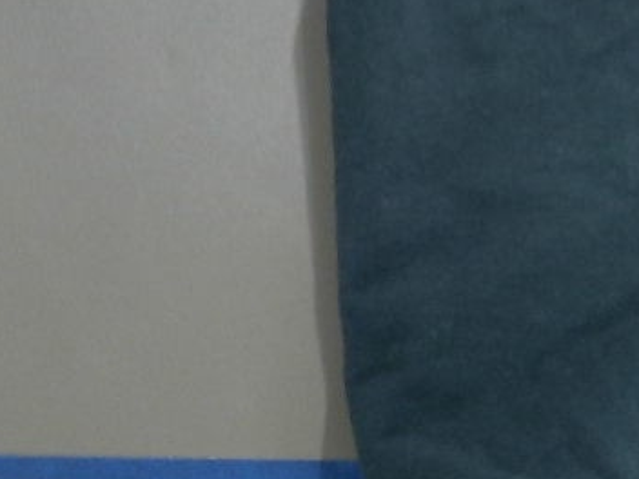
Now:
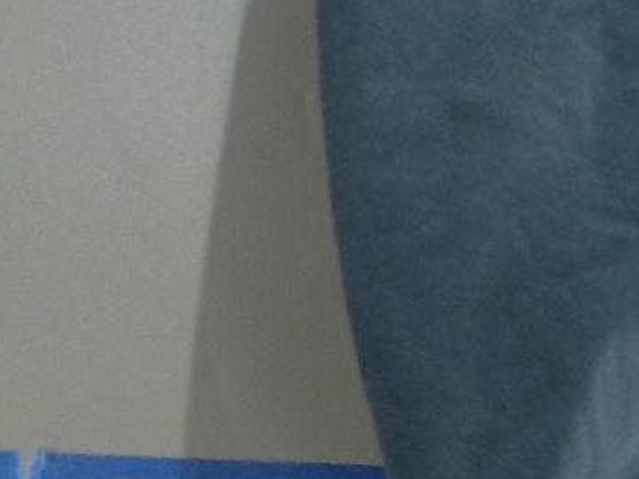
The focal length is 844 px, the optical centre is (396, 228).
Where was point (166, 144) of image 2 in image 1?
[3, 105]
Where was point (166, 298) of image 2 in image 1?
[7, 279]
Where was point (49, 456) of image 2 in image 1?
out of view
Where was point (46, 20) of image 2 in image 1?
out of view
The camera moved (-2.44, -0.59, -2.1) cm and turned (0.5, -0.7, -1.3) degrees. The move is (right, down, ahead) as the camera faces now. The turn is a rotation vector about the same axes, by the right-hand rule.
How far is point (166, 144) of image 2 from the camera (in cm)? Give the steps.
Match in image 1: (3, 105)
Lens distortion: small
Corrected for the turn = (3, 105) rotated by (-0.5, 0.7, 1.3) degrees = (19, 104)
Shift in x = 19 - 166 = -147 px
Pixels from centre = 19 - 396 = -377 px
Depth = (focal length * move right - pixels from centre * move ahead) / shift = (844 * (-2.44) - (-377) * (-2.1)) / (-147) = (-2059.36 - 791.7) / (-147) = -2851.06 / (-147) = 19.4 cm
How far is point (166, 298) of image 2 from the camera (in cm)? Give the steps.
Match in image 1: (7, 279)
Lens distortion: small
Corrected for the turn = (7, 279) rotated by (-0.5, 0.7, 1.3) degrees = (18, 277)
Shift in x = 18 - 166 = -148 px
Pixels from centre = 18 - 396 = -378 px
Depth = (focal length * move right - pixels from centre * move ahead) / shift = (844 * (-2.44) - (-378) * (-2.1)) / (-148) = (-2059.36 - 793.8) / (-148) = -2853.16 / (-148) = 19.3 cm
